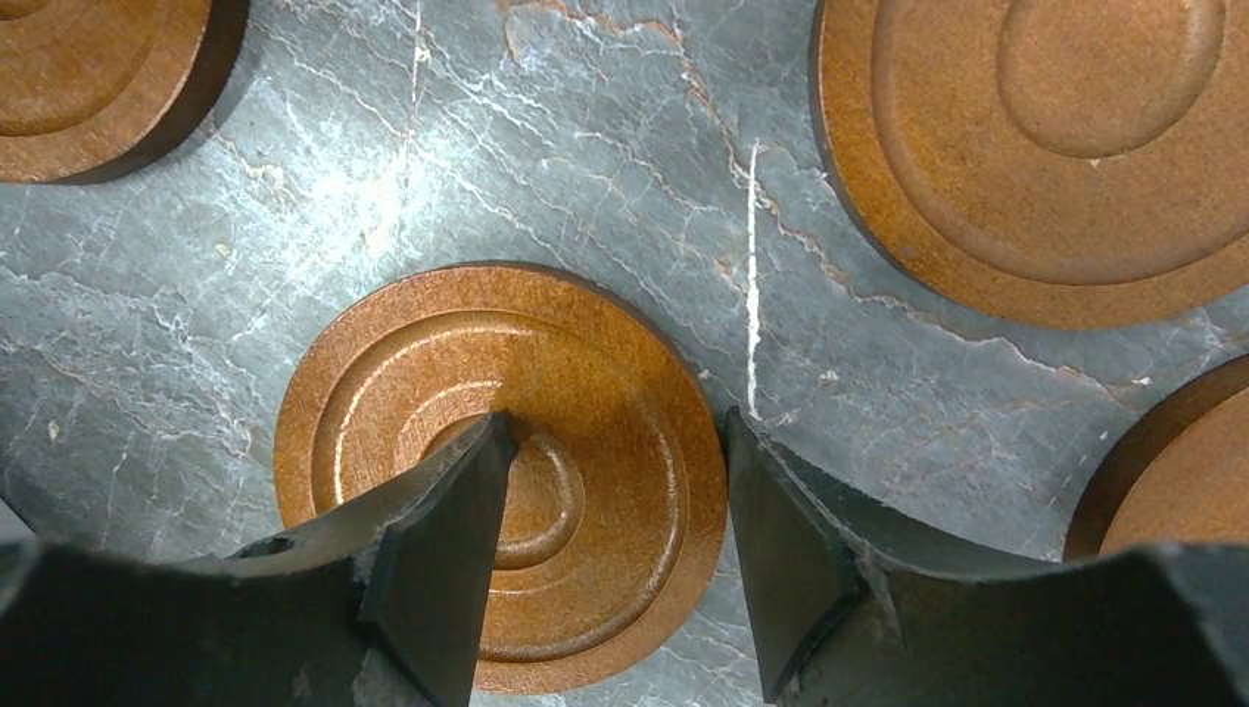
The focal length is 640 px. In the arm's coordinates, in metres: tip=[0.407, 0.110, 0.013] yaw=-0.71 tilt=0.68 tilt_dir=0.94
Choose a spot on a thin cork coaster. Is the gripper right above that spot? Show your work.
Thin cork coaster: pixel (115, 65)
Where the gripper would land: (614, 427)
Gap right in the image ≈ -0.109 m
Gap up in the image ≈ 0.081 m
Image right, in the arm's axes = (cos(yaw), sin(yaw)) = (cos(-0.71), sin(-0.71)) = (0.758, -0.652)
Image up, in the arm's axes = (-sin(yaw), cos(yaw)) = (0.652, 0.758)
Move = gap right × image right + gap up × image up = -0.109 × (0.758, -0.652) + 0.081 × (0.652, 0.758) = (-0.030, 0.132) m
New position = tip + move = (0.407, 0.110) + (-0.030, 0.132) = (0.377, 0.242) m
Distance to move = √((-0.030)² + 0.132²) = 0.135 m
Lined up (within 0.02 m)? 0.135 ≥ 0.02, so no
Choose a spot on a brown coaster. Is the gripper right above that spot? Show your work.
Brown coaster: pixel (475, 339)
Where the gripper would land: (614, 427)
Gap right in the image ≈ -0.033 m
Gap up in the image ≈ 0.020 m
Image right, in the arm's axes = (cos(yaw), sin(yaw)) = (cos(-0.71), sin(-0.71)) = (0.758, -0.652)
Image up, in the arm's axes = (-sin(yaw), cos(yaw)) = (0.652, 0.758)
Move = gap right × image right + gap up × image up = -0.033 × (0.758, -0.652) + 0.020 × (0.652, 0.758) = (-0.012, 0.037) m
New position = tip + move = (0.407, 0.110) + (-0.012, 0.037) = (0.395, 0.147) m
Distance to move = √((-0.012)² + 0.037²) = 0.039 m
Lined up (within 0.02 m)? 0.039 ≥ 0.02, so no
